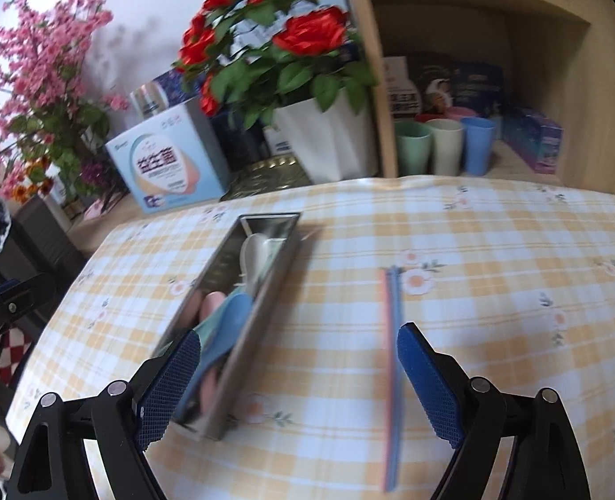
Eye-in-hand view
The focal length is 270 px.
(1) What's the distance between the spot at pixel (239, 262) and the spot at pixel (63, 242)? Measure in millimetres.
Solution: 691 mm
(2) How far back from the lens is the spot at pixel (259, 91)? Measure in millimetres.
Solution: 341 mm
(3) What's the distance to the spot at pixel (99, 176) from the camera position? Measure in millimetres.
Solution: 774 mm
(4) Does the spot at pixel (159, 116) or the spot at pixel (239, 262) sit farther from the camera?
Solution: The spot at pixel (159, 116)
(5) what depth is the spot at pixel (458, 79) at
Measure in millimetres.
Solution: 478 mm
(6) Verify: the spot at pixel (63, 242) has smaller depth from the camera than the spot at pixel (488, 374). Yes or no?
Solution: No
